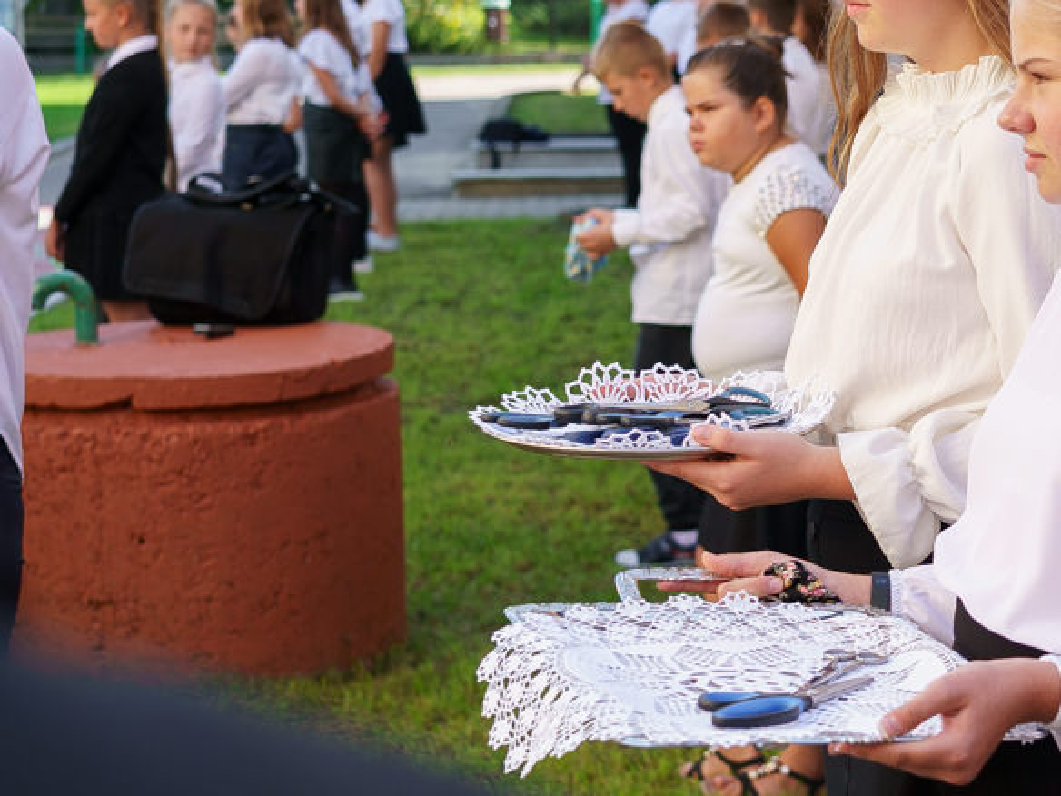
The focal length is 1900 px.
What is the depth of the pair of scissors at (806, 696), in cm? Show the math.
Opposite edges: (711, 718), (886, 662)
Actual span across the view ≈ 16.6 cm
Span in pixels = sqrt((886 - 711)^2 + (718 - 662)^2) = 184 px
Distance from the camera = focal length * actual span / span in pixels = 1900 * 16.6 / 184 = 171.4 cm
